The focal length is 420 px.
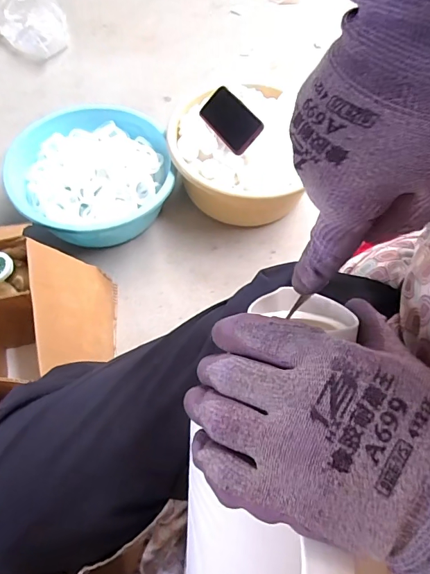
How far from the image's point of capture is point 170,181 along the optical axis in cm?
89.4

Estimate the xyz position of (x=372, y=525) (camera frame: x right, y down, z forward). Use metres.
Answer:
(0.058, 0.088, 0.156)

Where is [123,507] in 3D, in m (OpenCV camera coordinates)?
(-0.068, 0.164, 0.310)

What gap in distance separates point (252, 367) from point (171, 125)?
2.880ft

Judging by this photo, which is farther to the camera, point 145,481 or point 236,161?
point 236,161

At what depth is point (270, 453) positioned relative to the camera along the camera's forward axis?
0.548 feet

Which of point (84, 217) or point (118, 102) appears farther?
point (118, 102)

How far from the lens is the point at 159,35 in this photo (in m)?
1.434

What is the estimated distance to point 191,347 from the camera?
36.4 cm

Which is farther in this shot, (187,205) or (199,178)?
(187,205)

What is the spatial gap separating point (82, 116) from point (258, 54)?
0.689 metres

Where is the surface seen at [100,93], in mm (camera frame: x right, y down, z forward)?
(-351, -593, 1260)

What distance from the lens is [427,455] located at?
15.9 centimetres

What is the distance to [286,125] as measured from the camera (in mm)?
995

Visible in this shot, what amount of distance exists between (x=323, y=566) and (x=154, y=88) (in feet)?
4.399

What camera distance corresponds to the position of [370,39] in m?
0.154

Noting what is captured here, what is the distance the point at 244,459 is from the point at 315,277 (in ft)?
0.333

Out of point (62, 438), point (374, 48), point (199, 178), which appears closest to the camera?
point (374, 48)

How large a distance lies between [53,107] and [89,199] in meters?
0.446

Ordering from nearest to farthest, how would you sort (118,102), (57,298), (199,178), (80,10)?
(57,298) < (199,178) < (118,102) < (80,10)

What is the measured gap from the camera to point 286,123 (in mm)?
988

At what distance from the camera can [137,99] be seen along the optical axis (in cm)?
124.5

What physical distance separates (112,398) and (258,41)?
143.7 centimetres
